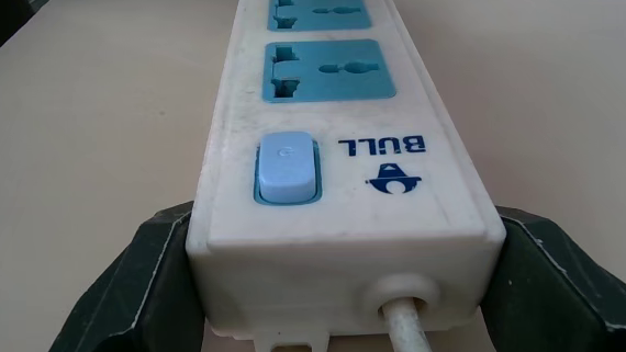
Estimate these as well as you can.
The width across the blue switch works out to 10 millimetres.
